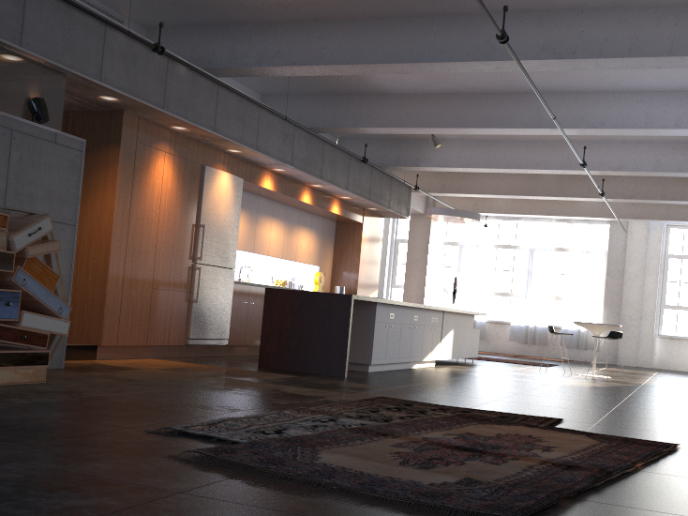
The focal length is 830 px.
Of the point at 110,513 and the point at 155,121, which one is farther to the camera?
the point at 155,121

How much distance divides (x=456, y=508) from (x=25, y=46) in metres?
5.83

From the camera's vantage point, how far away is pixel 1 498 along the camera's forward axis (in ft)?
9.60

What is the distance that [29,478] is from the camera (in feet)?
10.7

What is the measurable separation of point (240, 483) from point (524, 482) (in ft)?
4.39

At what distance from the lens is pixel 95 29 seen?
26.3 feet

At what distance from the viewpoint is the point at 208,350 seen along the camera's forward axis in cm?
1109

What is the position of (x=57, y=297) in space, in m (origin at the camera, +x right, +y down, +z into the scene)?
(-2.26, 0.32, 6.69)

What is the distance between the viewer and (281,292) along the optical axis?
996 centimetres

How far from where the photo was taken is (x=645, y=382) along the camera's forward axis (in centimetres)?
1401

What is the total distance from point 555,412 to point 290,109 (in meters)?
7.00

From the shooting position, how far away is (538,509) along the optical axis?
10.8ft

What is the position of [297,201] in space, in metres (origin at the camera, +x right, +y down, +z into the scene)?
(-0.73, -0.90, 13.30)

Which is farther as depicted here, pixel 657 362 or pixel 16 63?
pixel 657 362

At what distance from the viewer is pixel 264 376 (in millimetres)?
8755

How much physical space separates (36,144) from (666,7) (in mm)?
5979

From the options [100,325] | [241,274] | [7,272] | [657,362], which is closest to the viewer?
[7,272]

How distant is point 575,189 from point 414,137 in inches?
155

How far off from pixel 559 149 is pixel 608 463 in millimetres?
10143

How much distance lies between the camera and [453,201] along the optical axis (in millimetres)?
20665

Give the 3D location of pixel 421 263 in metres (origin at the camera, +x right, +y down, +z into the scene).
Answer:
(1.94, 0.13, 20.74)

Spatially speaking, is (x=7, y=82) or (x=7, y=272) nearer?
(x=7, y=272)

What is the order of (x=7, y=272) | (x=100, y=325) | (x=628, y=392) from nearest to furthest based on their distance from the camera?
1. (x=7, y=272)
2. (x=100, y=325)
3. (x=628, y=392)
